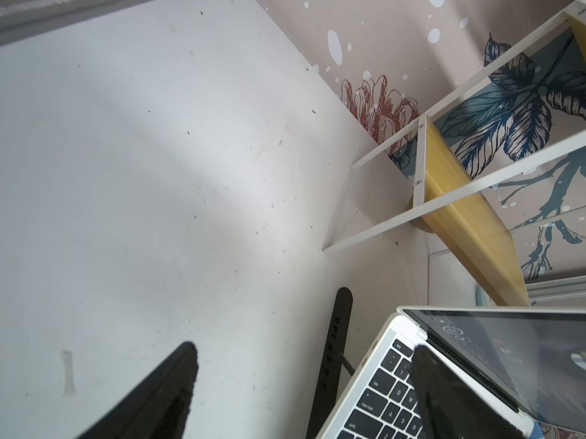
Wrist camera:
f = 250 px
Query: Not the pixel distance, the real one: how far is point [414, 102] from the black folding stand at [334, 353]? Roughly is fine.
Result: Around 53 cm.
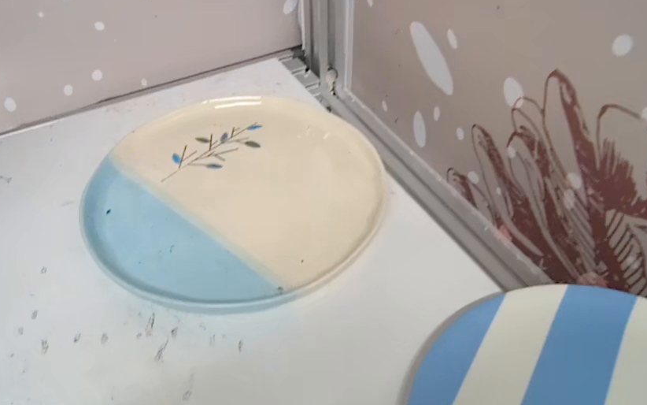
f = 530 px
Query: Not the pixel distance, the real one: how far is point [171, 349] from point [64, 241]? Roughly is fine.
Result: Around 12 cm.
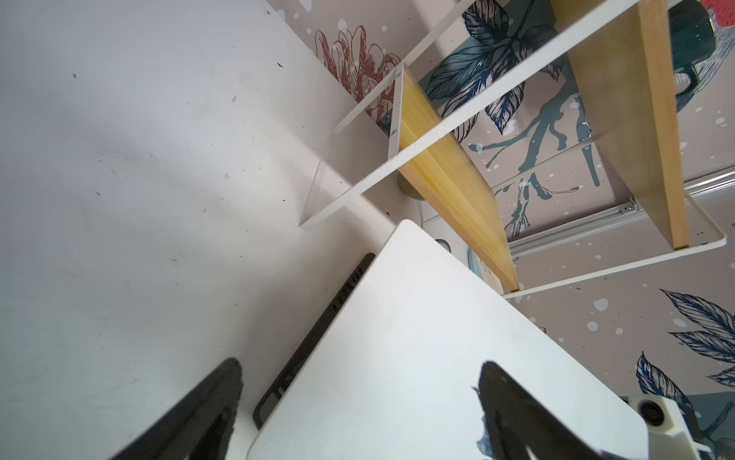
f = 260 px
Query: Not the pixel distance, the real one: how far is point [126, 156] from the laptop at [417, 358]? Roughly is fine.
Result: Around 29 cm.
